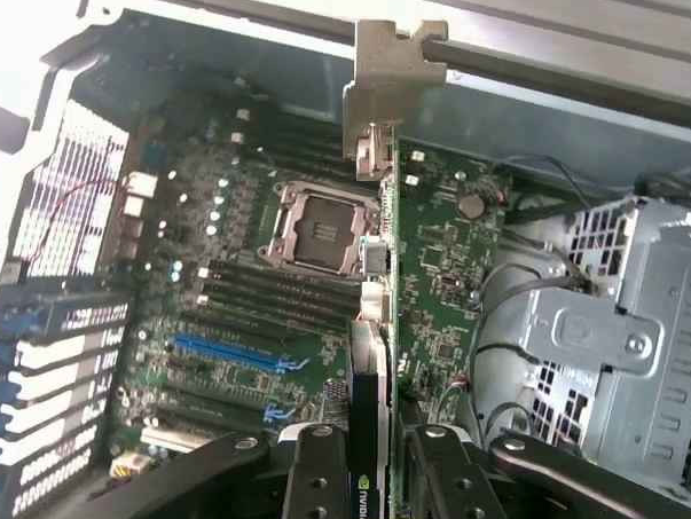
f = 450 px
Which is the more distant of the spot at column 170, row 193 and the spot at column 93, row 170?

The spot at column 170, row 193

Distance of the spot at column 193, row 494 from camera < 11 cm?

Yes

I'd like the distance from the camera to the spot at column 276, row 308. [centimetres]

37.6 cm

Depth of the spot at column 284, row 376 from the viewer, in centimetres?

37.7 cm

So how far away from us is the spot at column 582, row 257 in this picture, in centimetres?

35.8 cm

please estimate depth for the spot at column 57, row 442
[centimetres]

32.0 cm

Between the spot at column 276, row 308 and the spot at column 170, row 193, what's the distance, in centimetres?

13.4 cm

I'm wondering how far the spot at column 93, row 170 is from the spot at column 582, row 257. [centimetres]

37.5 cm

